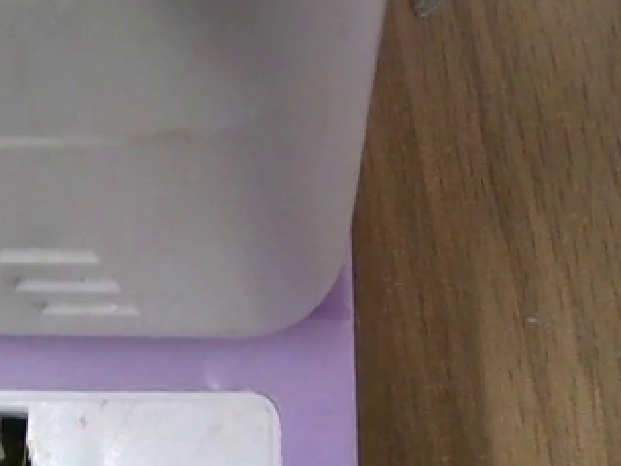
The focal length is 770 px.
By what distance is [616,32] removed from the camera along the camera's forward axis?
129mm

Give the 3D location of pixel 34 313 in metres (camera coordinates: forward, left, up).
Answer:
(0.062, 0.023, -0.007)

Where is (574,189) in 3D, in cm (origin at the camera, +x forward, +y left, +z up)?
(12.0, -3.8, 0.6)

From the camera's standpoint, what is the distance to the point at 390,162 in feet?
0.396

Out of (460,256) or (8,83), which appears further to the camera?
(460,256)

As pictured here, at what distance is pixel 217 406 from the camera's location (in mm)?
74

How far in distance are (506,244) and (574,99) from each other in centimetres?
2.6

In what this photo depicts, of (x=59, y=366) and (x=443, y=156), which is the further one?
(x=443, y=156)

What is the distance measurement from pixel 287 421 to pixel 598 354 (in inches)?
2.20

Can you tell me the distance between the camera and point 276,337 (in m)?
0.076

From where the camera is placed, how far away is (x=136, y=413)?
0.074m

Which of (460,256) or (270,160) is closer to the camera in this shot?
(270,160)

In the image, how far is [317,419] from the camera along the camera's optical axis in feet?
0.243

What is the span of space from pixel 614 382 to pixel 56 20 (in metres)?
0.101

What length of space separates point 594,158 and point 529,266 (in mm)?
20

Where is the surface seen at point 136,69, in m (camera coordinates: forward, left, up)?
(0.030, 0.007, 0.006)

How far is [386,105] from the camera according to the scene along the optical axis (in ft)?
0.406

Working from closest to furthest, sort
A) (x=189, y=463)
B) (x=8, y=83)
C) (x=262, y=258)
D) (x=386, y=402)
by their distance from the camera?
(x=8, y=83), (x=262, y=258), (x=189, y=463), (x=386, y=402)

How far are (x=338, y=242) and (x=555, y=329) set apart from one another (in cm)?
6.3

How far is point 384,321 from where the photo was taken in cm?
11.2

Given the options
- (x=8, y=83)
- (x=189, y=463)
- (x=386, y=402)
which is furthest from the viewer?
(x=386, y=402)

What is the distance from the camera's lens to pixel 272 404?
74 mm
